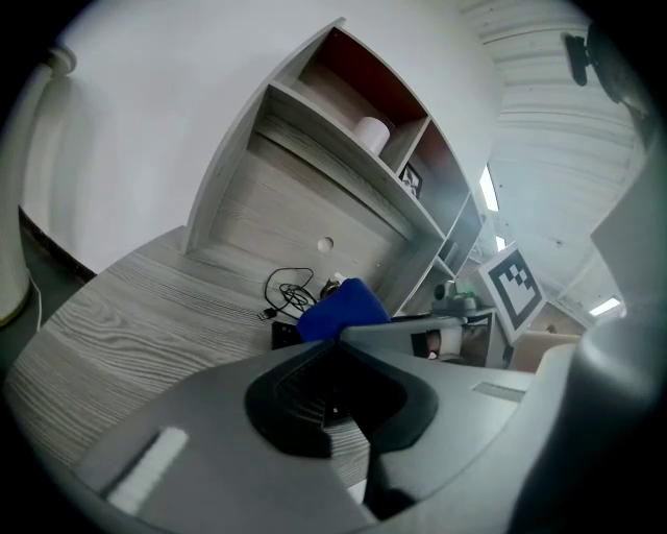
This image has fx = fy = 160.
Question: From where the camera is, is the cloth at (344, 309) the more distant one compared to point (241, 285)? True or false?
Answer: False.

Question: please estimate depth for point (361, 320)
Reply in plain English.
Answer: The camera's distance to point (361, 320) comes out to 5.7 inches.

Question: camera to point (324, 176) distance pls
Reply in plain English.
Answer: Looking through the camera, point (324, 176) is about 15.2 inches away.

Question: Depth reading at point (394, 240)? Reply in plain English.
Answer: Point (394, 240) lies at roughly 22.0 inches from the camera.

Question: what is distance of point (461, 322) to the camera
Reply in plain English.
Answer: From the look of it, point (461, 322) is 3.9 inches from the camera.

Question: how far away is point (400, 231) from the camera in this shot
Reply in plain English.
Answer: The camera sees point (400, 231) at a depth of 21.0 inches.

